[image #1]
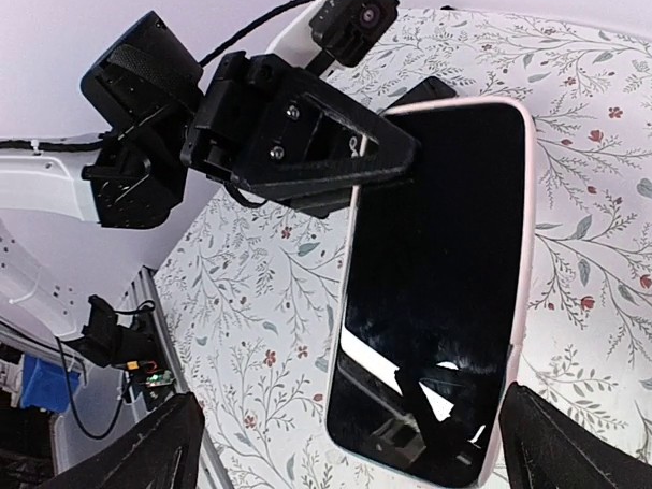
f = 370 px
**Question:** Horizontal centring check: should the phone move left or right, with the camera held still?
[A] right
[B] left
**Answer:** B

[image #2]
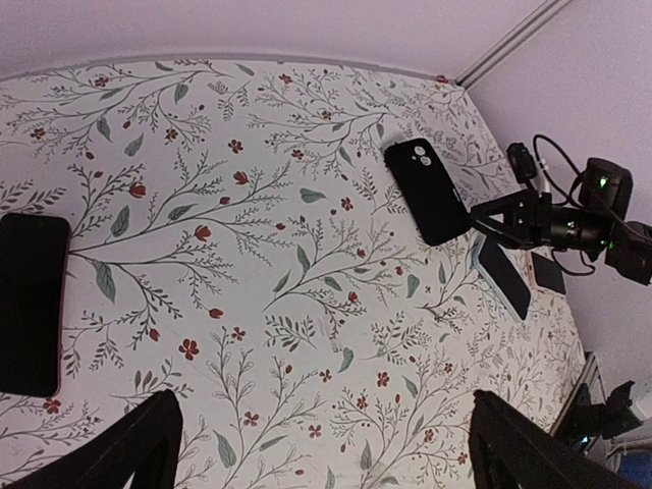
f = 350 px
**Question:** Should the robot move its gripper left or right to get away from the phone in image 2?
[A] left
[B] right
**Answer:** A

